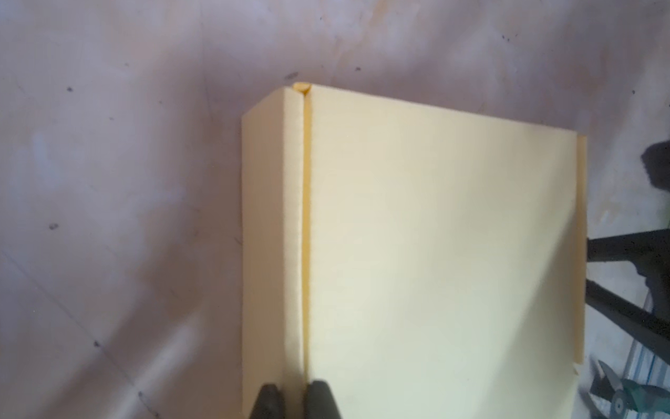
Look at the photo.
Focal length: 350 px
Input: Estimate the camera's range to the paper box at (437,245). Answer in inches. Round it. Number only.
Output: 5
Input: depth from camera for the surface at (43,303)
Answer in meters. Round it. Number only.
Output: 0.09
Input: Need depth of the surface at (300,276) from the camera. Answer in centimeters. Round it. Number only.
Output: 9
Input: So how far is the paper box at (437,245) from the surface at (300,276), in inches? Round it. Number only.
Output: 2
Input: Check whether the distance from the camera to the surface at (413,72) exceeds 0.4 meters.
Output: no
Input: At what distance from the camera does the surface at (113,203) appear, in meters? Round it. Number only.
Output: 0.10
